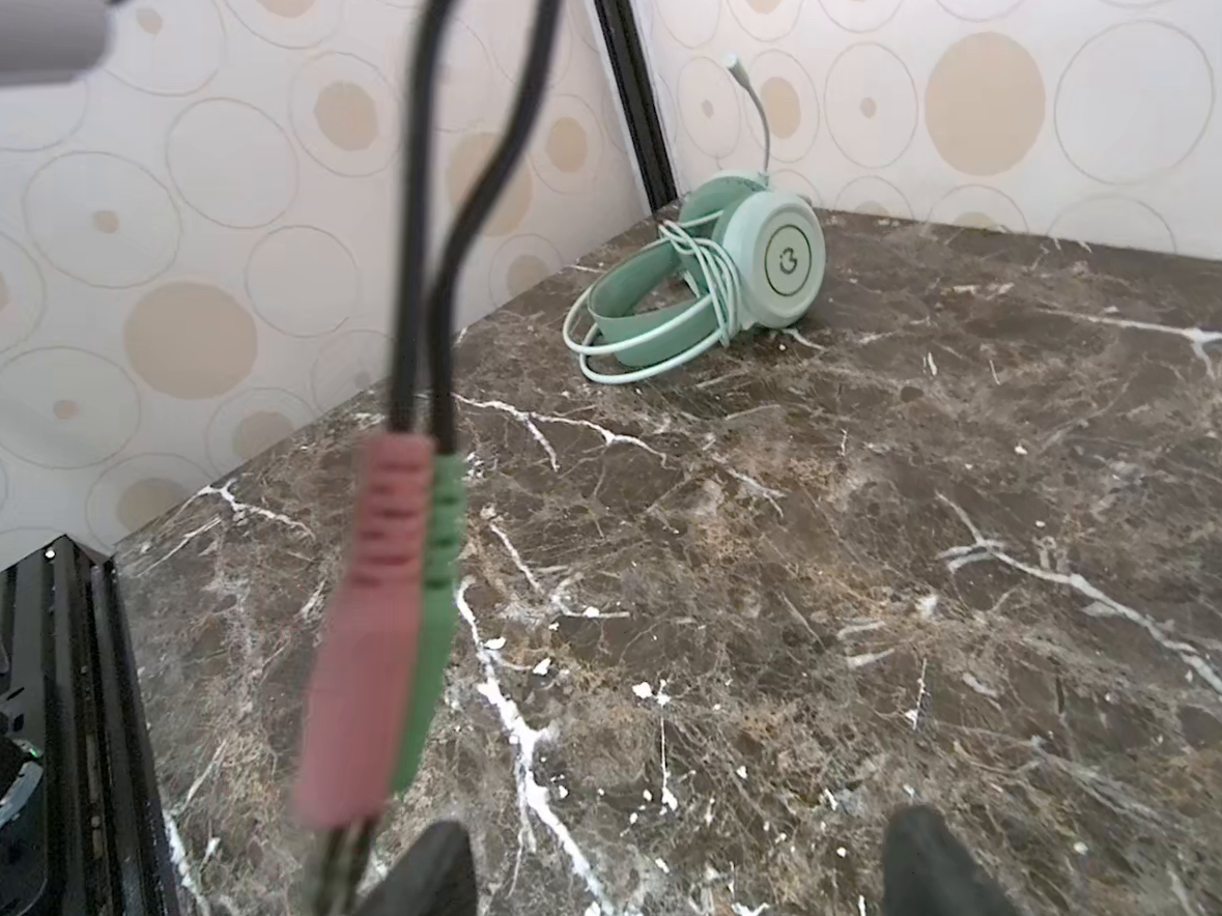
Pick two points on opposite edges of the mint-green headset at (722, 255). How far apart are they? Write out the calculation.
Actual span ≈ 14.1 cm
Edge pixels: (667, 221), (807, 308)
Span in pixels = √((807 - 667)² + (308 - 221)²) = 165 px
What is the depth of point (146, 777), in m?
0.40
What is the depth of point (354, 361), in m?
0.76
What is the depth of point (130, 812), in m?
0.38
